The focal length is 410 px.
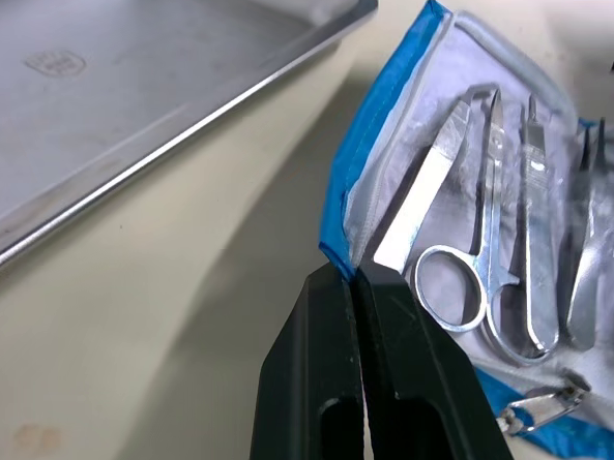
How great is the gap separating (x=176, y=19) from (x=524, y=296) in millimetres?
234

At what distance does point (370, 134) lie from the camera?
12.2cm

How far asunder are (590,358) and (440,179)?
6.7cm

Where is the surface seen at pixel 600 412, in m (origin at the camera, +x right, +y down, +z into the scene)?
(0.077, 0.048, 0.104)

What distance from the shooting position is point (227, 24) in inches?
9.36

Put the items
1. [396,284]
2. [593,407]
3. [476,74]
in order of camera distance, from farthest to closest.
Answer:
[476,74], [593,407], [396,284]

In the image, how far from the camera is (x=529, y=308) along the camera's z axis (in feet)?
0.383

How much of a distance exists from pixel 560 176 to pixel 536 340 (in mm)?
77

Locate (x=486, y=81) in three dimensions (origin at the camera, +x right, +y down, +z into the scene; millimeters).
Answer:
(78, -65, 175)

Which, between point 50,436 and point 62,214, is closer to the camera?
point 50,436

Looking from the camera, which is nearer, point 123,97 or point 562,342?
point 562,342

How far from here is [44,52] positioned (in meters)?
0.203

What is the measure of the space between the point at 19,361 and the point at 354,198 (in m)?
0.095

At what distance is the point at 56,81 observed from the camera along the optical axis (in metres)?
0.187

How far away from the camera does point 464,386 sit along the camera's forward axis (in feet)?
0.198

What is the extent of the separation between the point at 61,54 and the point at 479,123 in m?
0.201

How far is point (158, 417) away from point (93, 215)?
6.9 cm

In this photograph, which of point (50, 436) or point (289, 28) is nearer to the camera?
point (50, 436)

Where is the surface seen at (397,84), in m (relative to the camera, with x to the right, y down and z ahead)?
(0.031, -0.051, 0.142)

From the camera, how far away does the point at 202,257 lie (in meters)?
0.126

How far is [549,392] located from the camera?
0.107 m

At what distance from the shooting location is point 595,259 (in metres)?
0.129

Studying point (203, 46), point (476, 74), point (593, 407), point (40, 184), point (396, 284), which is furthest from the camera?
point (203, 46)
